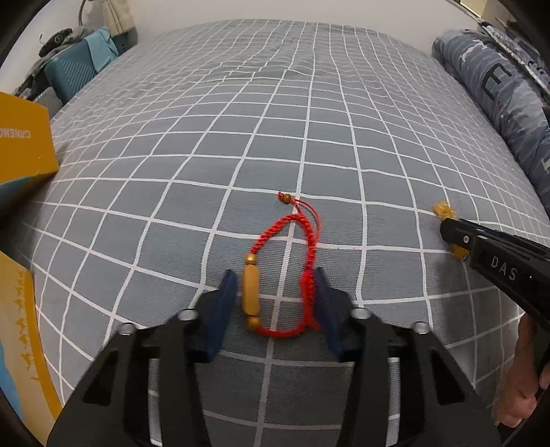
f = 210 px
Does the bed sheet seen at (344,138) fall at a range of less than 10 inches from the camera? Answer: yes
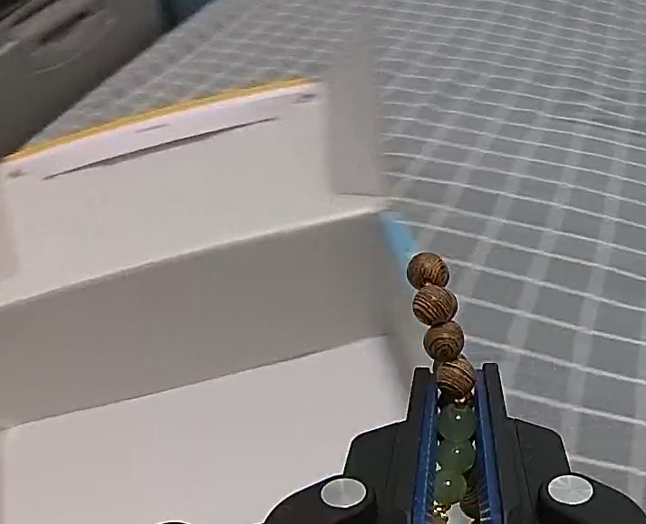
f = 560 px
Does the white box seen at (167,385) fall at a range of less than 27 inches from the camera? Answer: yes
